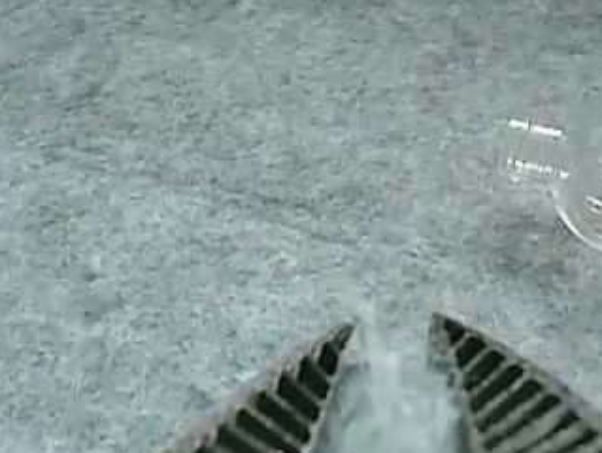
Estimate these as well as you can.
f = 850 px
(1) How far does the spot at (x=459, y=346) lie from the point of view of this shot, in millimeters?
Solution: 124 millimeters.
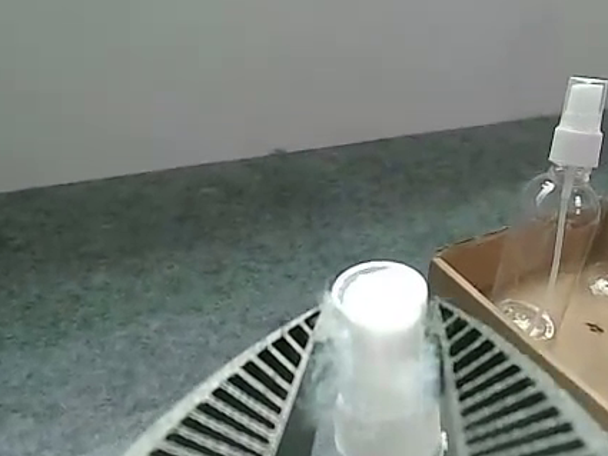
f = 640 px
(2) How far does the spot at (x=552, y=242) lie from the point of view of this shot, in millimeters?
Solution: 321 millimeters.
